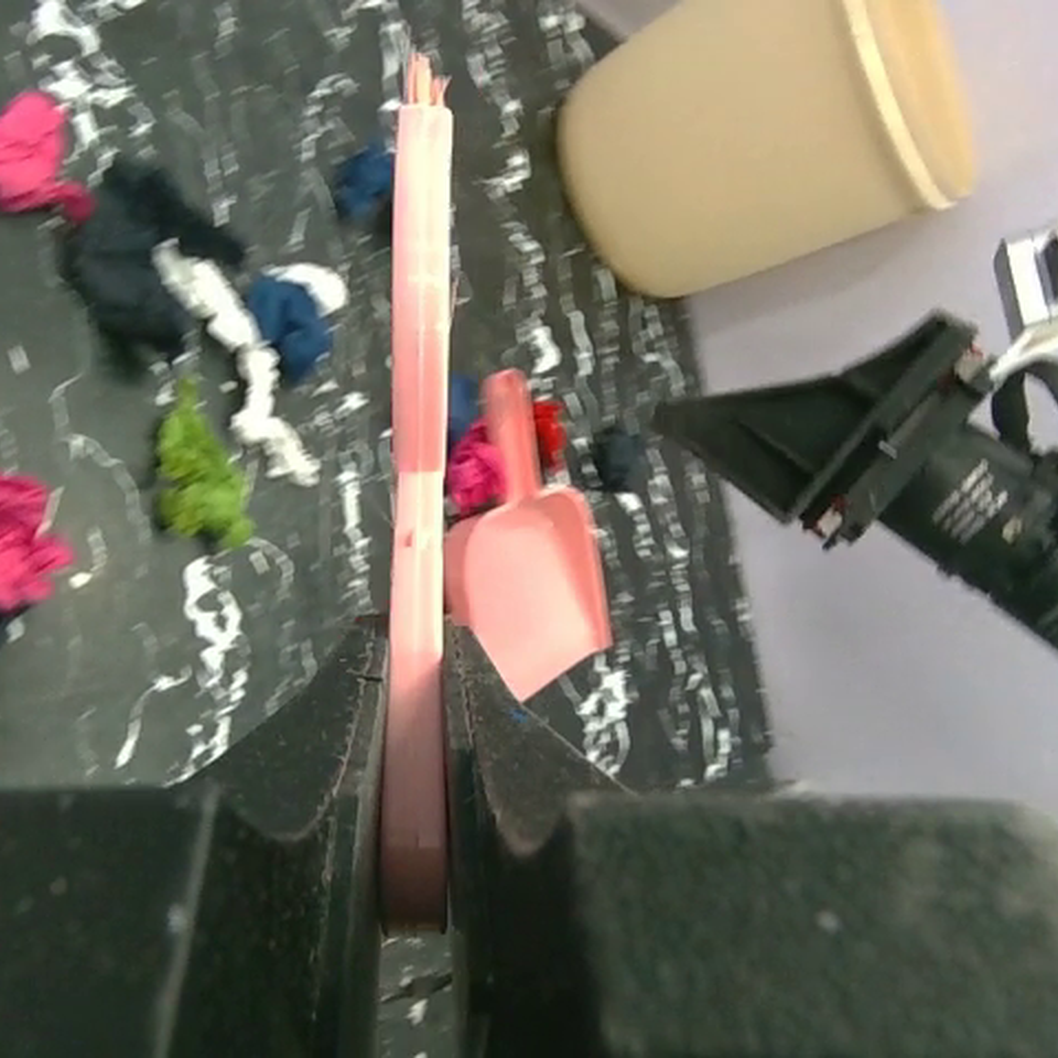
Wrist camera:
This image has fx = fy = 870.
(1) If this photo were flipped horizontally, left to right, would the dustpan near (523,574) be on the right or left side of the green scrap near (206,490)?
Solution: Left.
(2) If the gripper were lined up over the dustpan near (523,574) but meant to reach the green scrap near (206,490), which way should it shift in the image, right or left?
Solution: Left.
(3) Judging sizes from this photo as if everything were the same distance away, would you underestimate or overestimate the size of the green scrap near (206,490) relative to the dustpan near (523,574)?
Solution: Overestimate.
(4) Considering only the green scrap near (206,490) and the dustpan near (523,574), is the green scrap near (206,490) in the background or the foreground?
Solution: The foreground.
